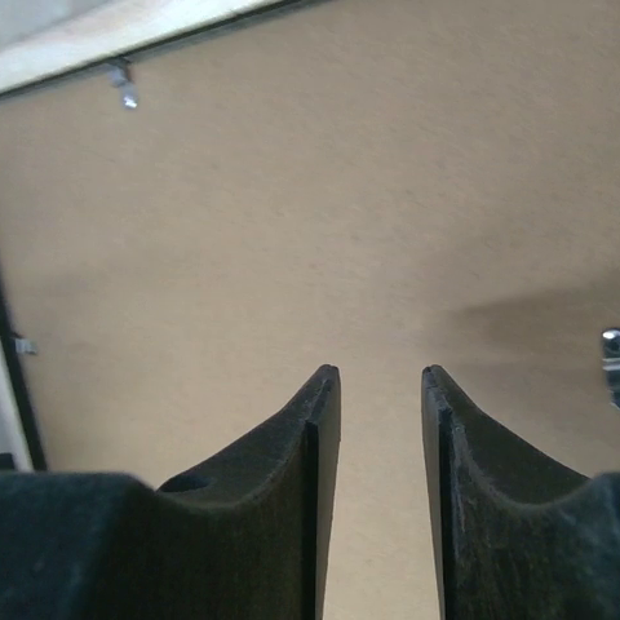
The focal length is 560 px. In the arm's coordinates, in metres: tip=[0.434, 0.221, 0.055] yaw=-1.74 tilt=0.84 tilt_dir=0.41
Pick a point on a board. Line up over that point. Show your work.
Board: at (345, 195)
Going straight down, the gripper lands at: (442, 344)
Error right in the picture ≈ -0.034 m
Error up in the picture ≈ 0.047 m
Picture right, in the arm's axes = (cos(yaw), sin(yaw)) = (cos(-1.74), sin(-1.74)) = (-0.168, -0.986)
Picture up, in the arm's axes = (-sin(yaw), cos(yaw)) = (0.986, -0.168)
Move = error right × picture right + error up × picture up = -0.034 × (-0.168, -0.986) + 0.047 × (0.986, -0.168) = (0.052, 0.026) m
Goal = tip + move = (0.434, 0.221) + (0.052, 0.026) = (0.486, 0.247) m
Distance to move = √(0.052² + 0.026²) = 0.058 m
Lined up before moving (within 0.02 m)? 0.058 ≥ 0.02, so no
